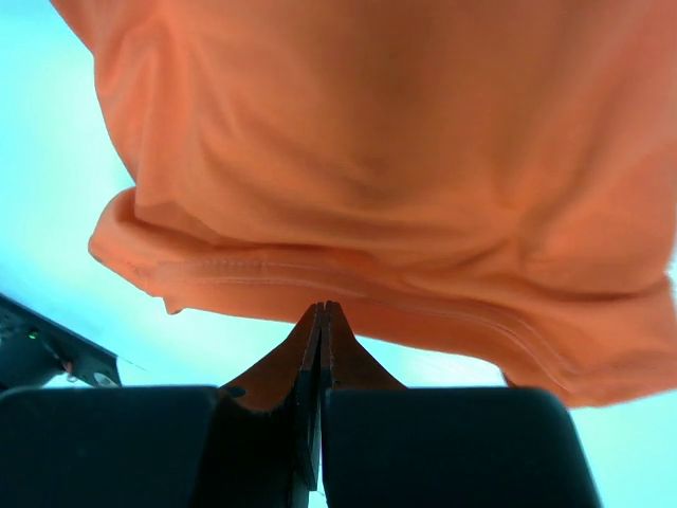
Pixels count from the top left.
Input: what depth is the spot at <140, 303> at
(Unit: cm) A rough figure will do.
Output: around 34 cm
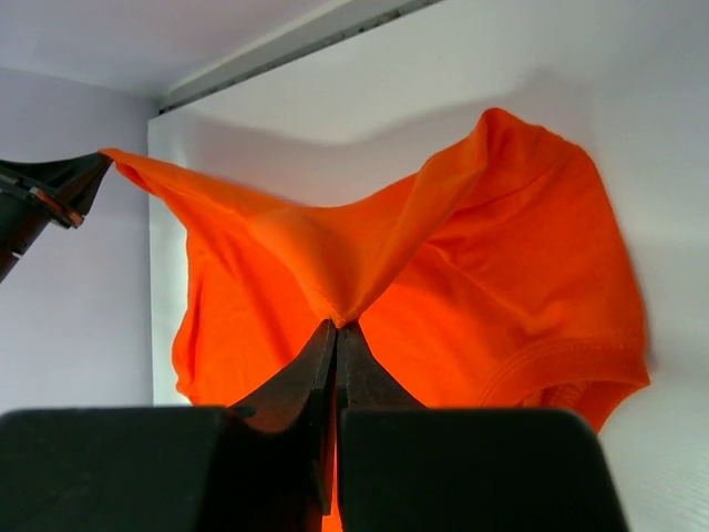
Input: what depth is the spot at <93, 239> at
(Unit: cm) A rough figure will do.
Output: around 75 cm
